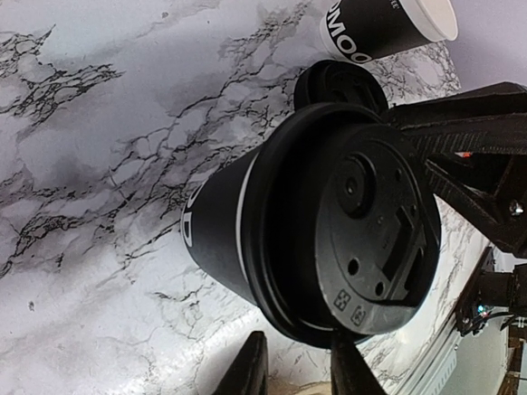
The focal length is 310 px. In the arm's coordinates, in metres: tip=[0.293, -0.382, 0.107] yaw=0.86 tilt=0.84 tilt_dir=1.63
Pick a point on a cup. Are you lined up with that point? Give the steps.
Cup: pixel (399, 11)
Where the gripper would land if lowered straight down: (193, 287)
Gap right in the picture ≈ 0.117 m
Gap up in the picture ≈ 0.195 m
Picture right, in the arm's axes = (cos(yaw), sin(yaw)) = (cos(0.86), sin(0.86)) = (0.652, 0.758)
Picture up, in the arm's axes = (-sin(yaw), cos(yaw)) = (-0.758, 0.652)
Move = gap right × picture right + gap up × picture up = 0.117 × (0.652, 0.758) + 0.195 × (-0.758, 0.652) = (-0.072, 0.216) m
New position = tip + move = (0.293, -0.382) + (-0.072, 0.216) = (0.221, -0.166) m
Length of the move = √((-0.072)² + 0.216²) = 0.228 m
Lined up (within 0.02 m)? 0.228 ≥ 0.02, so no
